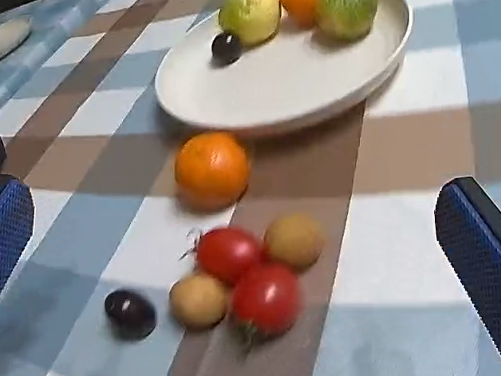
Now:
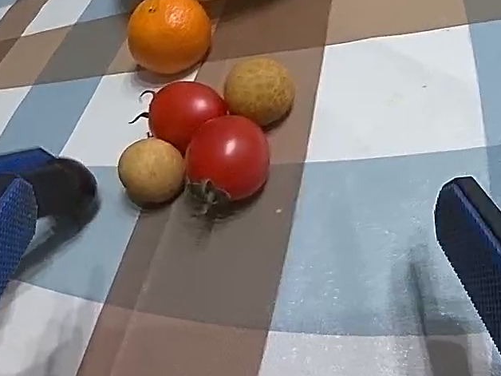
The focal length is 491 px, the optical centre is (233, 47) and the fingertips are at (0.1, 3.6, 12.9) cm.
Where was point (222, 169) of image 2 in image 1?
[263, 309]
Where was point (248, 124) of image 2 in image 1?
[284, 272]
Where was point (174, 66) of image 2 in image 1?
[214, 201]
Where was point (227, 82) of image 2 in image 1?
[267, 236]
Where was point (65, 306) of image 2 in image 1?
out of view
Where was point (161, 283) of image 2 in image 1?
out of view
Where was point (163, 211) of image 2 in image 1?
[205, 335]
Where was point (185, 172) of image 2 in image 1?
[228, 307]
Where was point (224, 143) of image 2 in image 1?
[265, 289]
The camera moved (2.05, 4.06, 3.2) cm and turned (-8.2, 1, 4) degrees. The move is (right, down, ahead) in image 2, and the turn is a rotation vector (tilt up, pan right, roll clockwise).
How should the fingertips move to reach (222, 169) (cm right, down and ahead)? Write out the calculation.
Same point in image 1: (263, 309)
Lens distortion: too large to triangulate
Depth by eye ≈ 16.8 cm
Right of the camera = (x - centre x) · depth / focal length = (222 - 233) · 16.8 / 491 = -0.4 cm
Down from the camera = (y - centre y) · depth / focal length = (169 - 47) · 16.8 / 491 = 4.2 cm
From the fingertips = (right, down, depth) - fingertips = (-0.4, 4.2, 16.8) - (0.1, 3.6, 12.9) = (-0.5, 0.6, 3.9) cm
Would closing now pinch that exact spot? no
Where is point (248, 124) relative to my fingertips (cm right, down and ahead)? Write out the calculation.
Same point in image 1: (284, 272)
Lens distortion: too large to triangulate
Depth by eye ≈ 18.1 cm
Right of the camera = (x - centre x) · depth / focal length = (248 - 233) · 18.1 / 491 = 0.6 cm
Down from the camera = (y - centre y) · depth / focal length = (124 - 47) · 18.1 / 491 = 2.8 cm
From the fingertips = (right, down, depth) - fingertips = (0.6, 2.8, 18.1) - (0.1, 3.6, 12.9) = (0.5, -0.8, 5.2) cm
Would closing now pinch that exact spot? no
